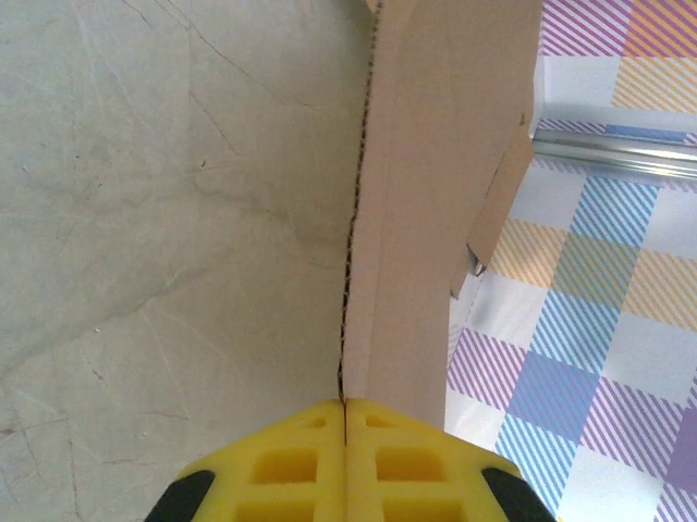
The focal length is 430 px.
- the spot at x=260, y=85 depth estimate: 14.2 centimetres.
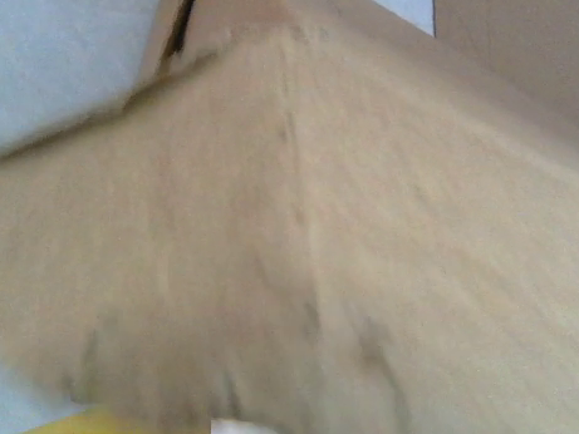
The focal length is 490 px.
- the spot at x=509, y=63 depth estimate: 34.2 centimetres.
